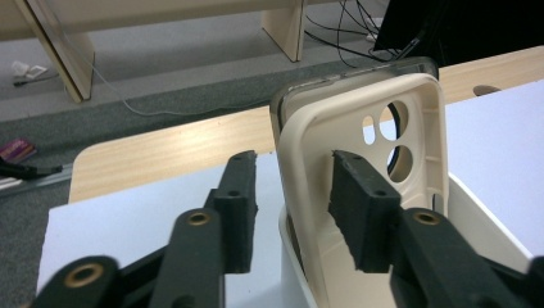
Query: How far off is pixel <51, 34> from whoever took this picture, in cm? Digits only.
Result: 118.6
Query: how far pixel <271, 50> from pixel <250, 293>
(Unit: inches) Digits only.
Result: 71.9
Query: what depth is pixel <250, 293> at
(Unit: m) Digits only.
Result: 0.193
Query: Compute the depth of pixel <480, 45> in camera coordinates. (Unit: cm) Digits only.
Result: 114.7
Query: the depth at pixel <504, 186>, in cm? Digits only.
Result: 26.1
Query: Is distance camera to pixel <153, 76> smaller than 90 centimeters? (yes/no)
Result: no
